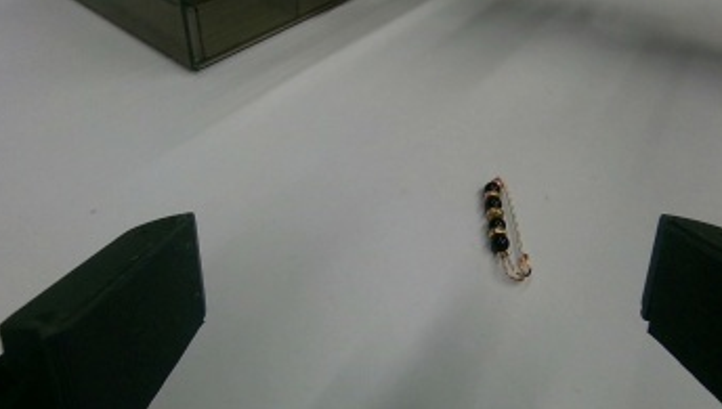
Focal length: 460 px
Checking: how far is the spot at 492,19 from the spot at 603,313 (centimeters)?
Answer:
The actual distance between the spot at 492,19 and the spot at 603,313 is close to 23.2 cm.
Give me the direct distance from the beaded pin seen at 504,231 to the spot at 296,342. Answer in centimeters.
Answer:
From the beaded pin seen at 504,231 to the spot at 296,342 it is 9.6 cm.
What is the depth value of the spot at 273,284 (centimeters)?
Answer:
From where the picture was taken, the spot at 273,284 is about 17.1 cm away.
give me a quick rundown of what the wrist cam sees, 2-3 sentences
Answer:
A safety-pin-style piece with black beads and gold-coloured metal lies on a plain whitish surface, right of center. Two dark gripper fingers come in from the lower left and right edges. Part of a dark, see-through box-like object shows at the top left.
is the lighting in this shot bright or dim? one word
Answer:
Dim
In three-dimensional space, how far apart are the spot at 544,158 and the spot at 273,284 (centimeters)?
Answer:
The 3D distance between the spot at 544,158 and the spot at 273,284 comes to 15.3 cm.
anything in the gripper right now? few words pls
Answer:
Nothing, jaws are open
